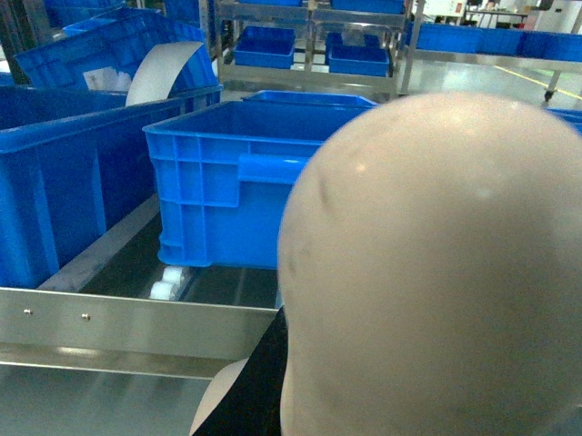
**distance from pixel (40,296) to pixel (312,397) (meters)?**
Approx. 0.376 m

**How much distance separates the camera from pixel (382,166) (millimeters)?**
Approx. 61 mm

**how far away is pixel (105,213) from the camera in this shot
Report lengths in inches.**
Approx. 18.4 in

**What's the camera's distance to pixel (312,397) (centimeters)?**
Approx. 6.8 cm

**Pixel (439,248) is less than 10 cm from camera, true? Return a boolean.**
True

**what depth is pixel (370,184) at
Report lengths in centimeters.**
Approx. 6.0 cm

